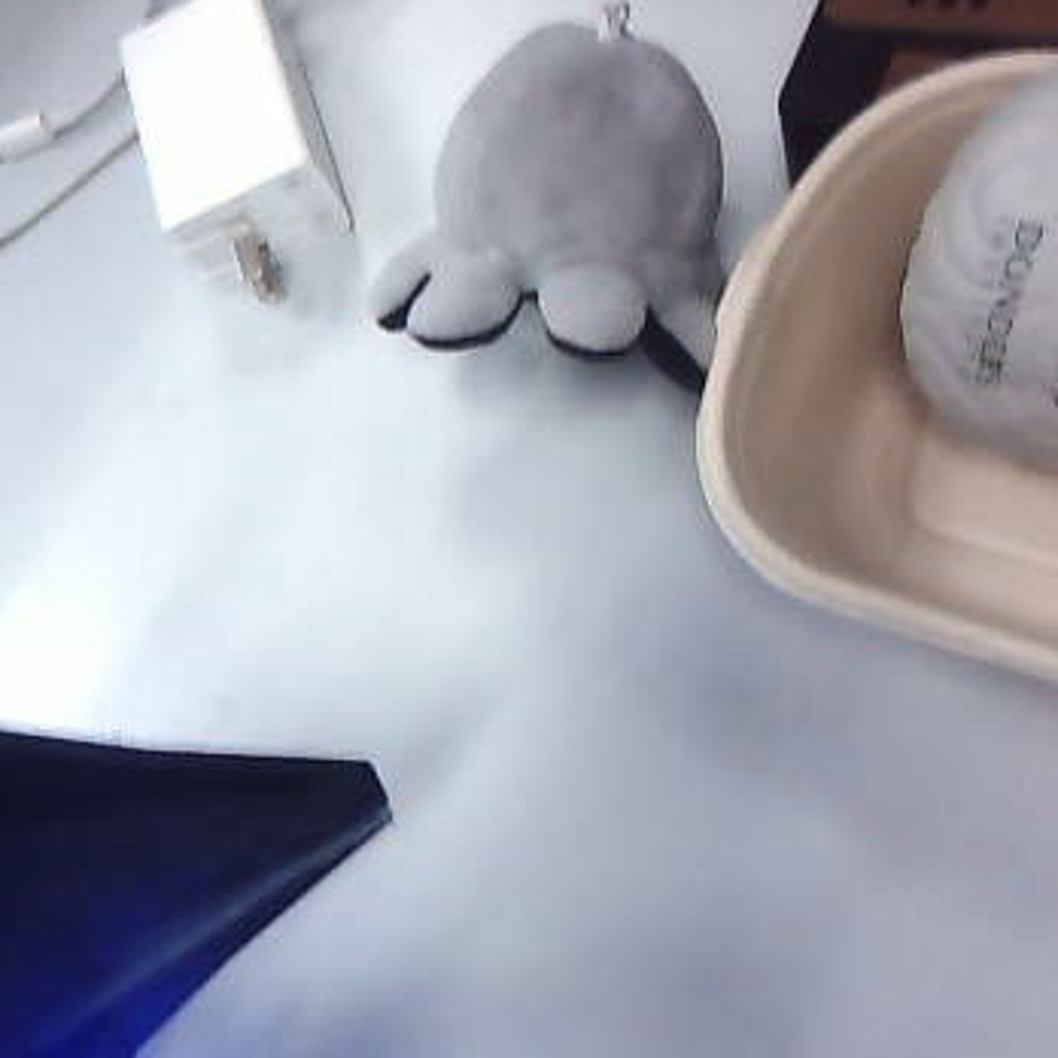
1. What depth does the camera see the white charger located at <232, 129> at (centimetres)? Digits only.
35
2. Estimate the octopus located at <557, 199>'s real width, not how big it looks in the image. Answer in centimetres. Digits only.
6
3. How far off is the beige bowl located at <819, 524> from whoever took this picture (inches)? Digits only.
11
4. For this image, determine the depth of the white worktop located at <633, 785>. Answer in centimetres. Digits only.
30
